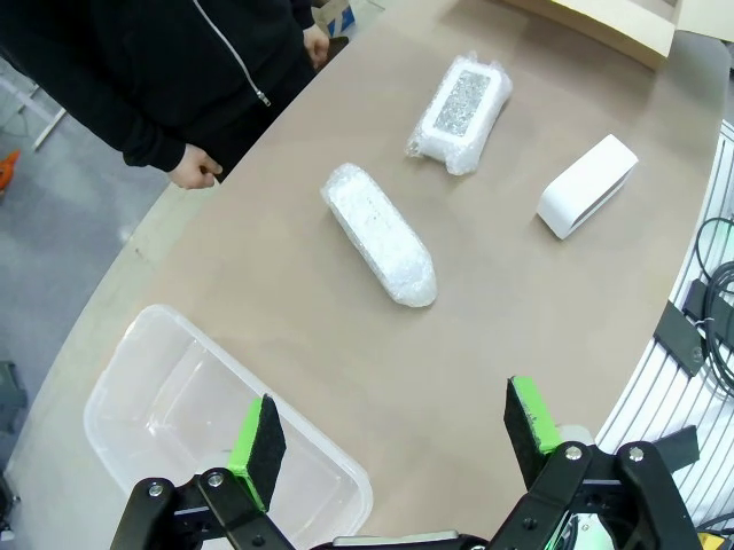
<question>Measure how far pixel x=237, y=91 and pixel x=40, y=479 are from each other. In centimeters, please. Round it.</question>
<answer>Close to 219 centimeters.</answer>
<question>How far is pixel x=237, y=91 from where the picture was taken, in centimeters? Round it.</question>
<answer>62 centimeters.</answer>
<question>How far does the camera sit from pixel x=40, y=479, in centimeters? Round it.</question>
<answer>It's roughly 149 centimeters from the lens.</answer>
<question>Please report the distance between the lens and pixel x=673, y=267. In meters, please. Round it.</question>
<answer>The camera is 0.42 meters from pixel x=673, y=267.</answer>
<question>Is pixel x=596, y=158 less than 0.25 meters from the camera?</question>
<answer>no</answer>
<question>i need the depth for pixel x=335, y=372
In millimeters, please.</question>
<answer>Close to 473 millimeters.</answer>
